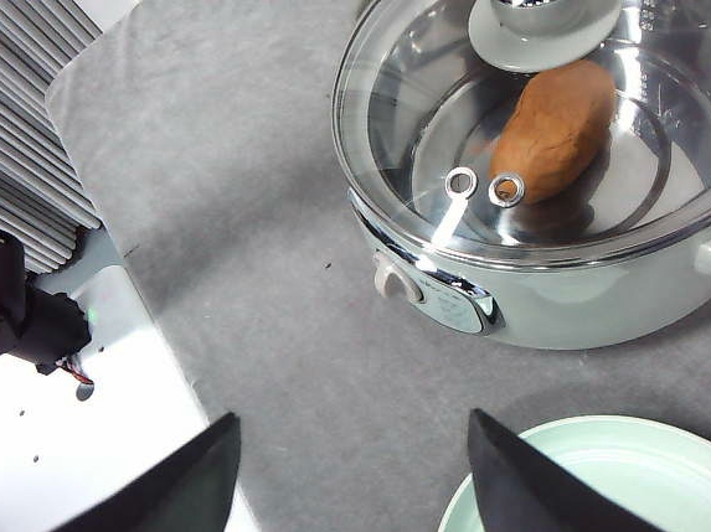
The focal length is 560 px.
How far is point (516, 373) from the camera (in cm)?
37.3
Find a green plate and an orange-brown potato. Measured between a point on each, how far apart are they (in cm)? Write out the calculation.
Green plate: at (670, 476), depth ≈ 31.5 cm
Orange-brown potato: at (555, 133), depth ≈ 31.8 cm
Offset in the image plane ≈ 20.3 cm
Depth offset = 31.8 − 31.5 = 0.3 cm
Straight-line distance = √(offset in the image plane² + depth offset²) = √(20.3² + 0.3²) = 20.3 cm
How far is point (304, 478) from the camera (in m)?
0.40
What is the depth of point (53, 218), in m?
1.61
